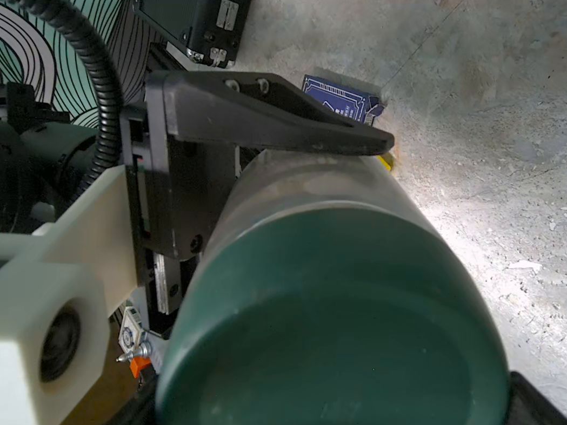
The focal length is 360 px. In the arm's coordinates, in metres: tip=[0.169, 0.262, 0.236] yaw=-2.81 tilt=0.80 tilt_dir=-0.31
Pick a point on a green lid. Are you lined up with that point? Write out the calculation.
Green lid: pixel (334, 371)
Going straight down, the gripper lands at: (331, 393)
Error right in the image ~ 0.014 m
Error up in the image ~ 0.016 m
Image right, in the arm's axes = (cos(yaw), sin(yaw)) = (cos(-2.81), sin(-2.81)) = (-0.946, -0.326)
Image up, in the arm's axes = (-sin(yaw), cos(yaw)) = (0.326, -0.946)
Move = error right * image right + error up * image up = 0.014 * (-0.946, -0.326) + 0.016 * (0.326, -0.946) = (-0.008, -0.020) m
Target = tip + move = (0.169, 0.262) + (-0.008, -0.020) = (0.161, 0.242) m
Length of the move = sqrt((-0.008)**2 + (-0.020)**2) = 0.022 m
Lined up (within 0.02 m)? 0.022 >= 0.02, so no
